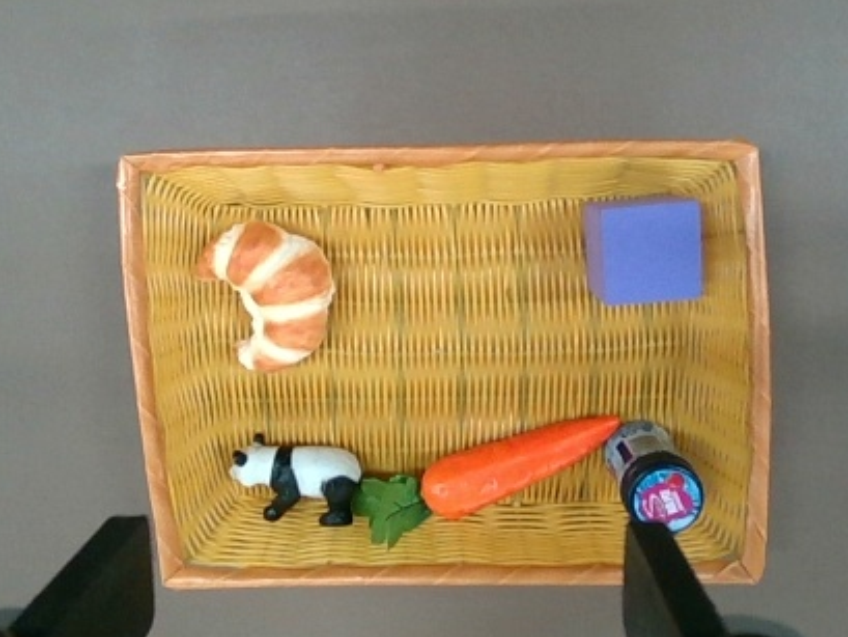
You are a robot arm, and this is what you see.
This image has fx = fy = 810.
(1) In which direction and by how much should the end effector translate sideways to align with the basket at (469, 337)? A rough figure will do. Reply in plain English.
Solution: The off-center distance of the basket from the gripper centerline is 3 centimeters right.
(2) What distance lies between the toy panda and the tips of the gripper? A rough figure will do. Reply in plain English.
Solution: Distance from the claw tips to the toy panda is estimated at 40 centimeters.
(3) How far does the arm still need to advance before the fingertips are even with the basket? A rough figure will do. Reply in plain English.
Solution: The axial distance from the jaws to the basket is 40 centimeters.
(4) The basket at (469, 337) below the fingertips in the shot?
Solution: No.
